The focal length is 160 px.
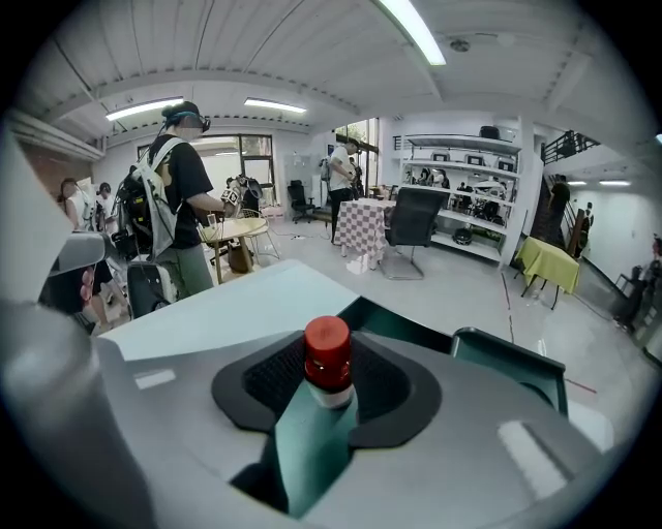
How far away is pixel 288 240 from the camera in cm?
295.8

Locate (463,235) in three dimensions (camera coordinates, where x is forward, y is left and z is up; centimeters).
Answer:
(216.8, -229.5, 42.5)

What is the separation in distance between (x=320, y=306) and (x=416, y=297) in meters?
1.497

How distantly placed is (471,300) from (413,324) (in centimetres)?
183.1

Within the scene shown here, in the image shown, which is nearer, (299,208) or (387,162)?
(299,208)

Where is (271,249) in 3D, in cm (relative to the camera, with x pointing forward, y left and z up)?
(257.0, 98.3, 17.8)

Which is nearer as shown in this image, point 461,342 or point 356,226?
point 461,342

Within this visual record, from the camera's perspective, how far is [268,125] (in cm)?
334.4

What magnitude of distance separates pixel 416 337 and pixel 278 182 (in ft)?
15.985

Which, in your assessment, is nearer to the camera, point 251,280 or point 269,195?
point 251,280

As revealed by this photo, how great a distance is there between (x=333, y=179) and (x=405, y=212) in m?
1.372

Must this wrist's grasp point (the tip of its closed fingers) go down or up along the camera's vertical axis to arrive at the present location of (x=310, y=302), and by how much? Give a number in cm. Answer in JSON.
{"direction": "down", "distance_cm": 2.8}

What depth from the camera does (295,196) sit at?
4.107 meters

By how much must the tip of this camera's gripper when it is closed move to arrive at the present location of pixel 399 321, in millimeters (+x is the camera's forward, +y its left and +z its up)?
(76, -97, -26)

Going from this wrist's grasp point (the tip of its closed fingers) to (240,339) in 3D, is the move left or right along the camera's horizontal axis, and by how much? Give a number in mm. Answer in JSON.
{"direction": "left", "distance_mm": 134}

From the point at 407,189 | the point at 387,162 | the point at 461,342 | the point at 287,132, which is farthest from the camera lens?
the point at 387,162

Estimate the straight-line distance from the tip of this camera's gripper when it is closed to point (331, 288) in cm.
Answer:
22.7

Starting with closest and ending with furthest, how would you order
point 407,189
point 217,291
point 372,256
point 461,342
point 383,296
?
1. point 461,342
2. point 217,291
3. point 407,189
4. point 383,296
5. point 372,256

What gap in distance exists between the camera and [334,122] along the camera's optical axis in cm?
346.8

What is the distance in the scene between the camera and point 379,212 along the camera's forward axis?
60.66 inches

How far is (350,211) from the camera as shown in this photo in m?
1.849

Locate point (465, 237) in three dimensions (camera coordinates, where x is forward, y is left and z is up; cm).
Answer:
(213.4, -230.8, 38.6)

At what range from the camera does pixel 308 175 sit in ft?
14.051

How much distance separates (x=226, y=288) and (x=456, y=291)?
6.609 ft

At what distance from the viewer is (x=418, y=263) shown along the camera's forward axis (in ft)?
6.594

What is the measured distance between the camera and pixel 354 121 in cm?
318.7

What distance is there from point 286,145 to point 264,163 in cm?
84.9
